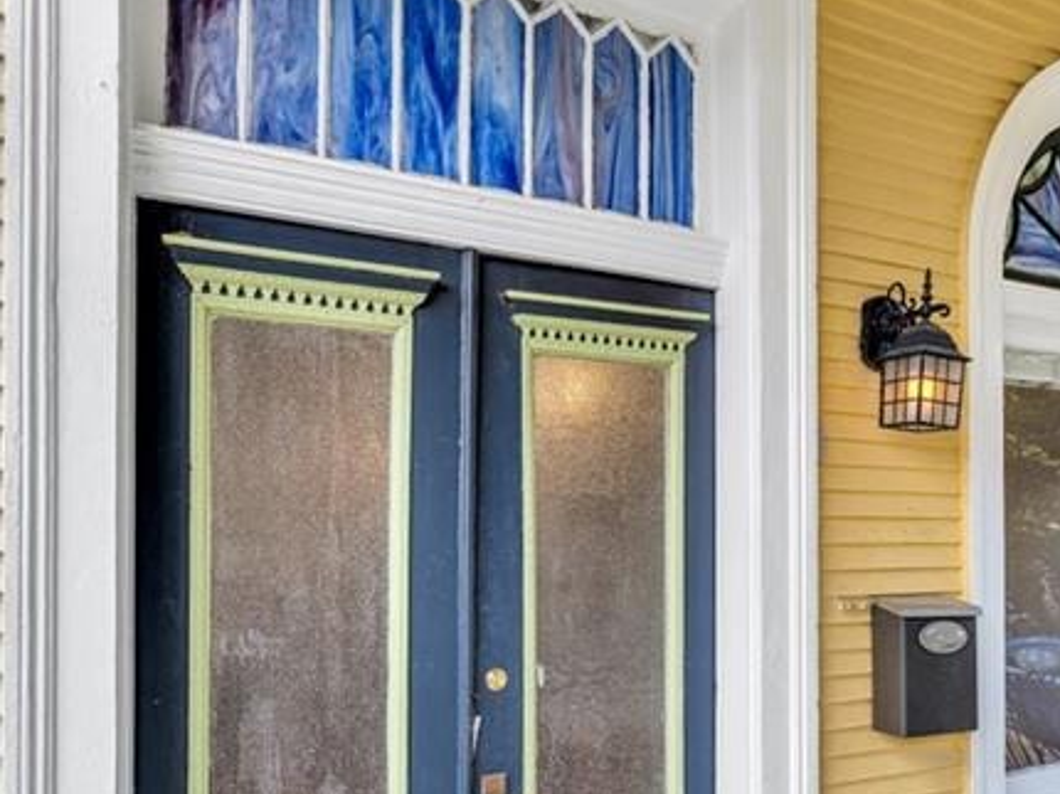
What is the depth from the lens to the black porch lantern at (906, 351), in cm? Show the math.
Edges: (894, 281), (938, 433)
True span across the line of sight ~ 37.6 cm
Span in the image = sqrt((938 - 894)**2 + (433 - 281)**2) = 158 px
Focal length ~ 950 px
Depth = focal length * true span / span in the image = 950 * 37.6 / 158 = 226.1 cm
